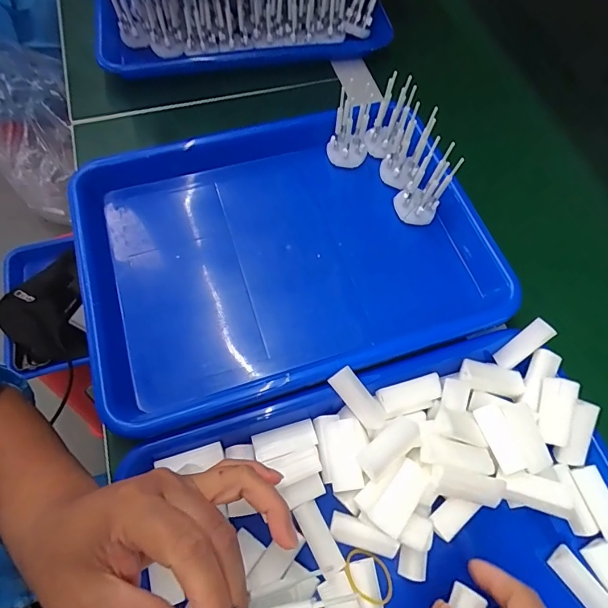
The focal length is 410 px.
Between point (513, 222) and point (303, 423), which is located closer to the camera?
point (303, 423)

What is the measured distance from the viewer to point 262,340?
33.1 cm

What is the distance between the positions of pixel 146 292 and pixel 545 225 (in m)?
0.377

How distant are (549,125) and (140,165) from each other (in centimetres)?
37.1

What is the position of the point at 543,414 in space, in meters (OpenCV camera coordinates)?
(0.170, 0.079, 0.292)

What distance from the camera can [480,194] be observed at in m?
0.377

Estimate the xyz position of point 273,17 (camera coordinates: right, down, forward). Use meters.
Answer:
(-0.035, -0.327, 0.470)

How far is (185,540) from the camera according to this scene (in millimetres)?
173

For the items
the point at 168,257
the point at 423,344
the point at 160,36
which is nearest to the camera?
the point at 423,344

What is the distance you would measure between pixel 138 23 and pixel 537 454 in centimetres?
56.9

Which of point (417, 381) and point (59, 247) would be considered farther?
point (59, 247)

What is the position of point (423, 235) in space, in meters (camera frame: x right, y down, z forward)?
(0.112, -0.065, 0.386)

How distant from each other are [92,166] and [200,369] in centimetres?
20.1

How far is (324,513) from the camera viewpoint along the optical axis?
28.2 cm

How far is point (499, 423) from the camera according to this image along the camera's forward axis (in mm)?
291

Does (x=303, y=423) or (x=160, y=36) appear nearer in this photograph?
(x=303, y=423)

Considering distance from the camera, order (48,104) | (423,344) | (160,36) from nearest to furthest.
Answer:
(423,344) → (160,36) → (48,104)

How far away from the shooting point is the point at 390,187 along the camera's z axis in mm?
396

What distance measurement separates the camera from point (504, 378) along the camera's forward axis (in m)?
0.312

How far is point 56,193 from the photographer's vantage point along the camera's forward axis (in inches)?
37.63

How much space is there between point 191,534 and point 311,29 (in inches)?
20.35

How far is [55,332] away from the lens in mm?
636

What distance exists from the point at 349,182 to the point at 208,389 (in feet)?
0.778
